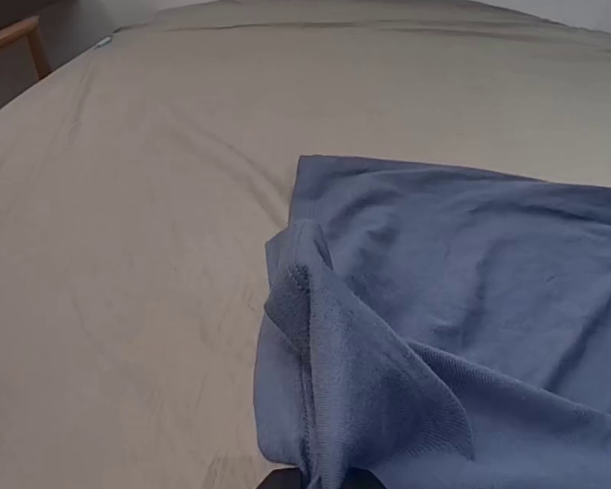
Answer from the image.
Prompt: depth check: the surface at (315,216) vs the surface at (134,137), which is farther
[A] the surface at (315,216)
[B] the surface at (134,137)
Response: [B]

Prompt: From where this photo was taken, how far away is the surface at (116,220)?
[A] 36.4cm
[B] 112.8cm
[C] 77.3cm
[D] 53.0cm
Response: [A]

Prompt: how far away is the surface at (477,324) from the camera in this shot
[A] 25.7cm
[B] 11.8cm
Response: [A]

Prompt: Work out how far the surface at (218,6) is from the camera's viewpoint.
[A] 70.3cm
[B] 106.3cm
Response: [B]

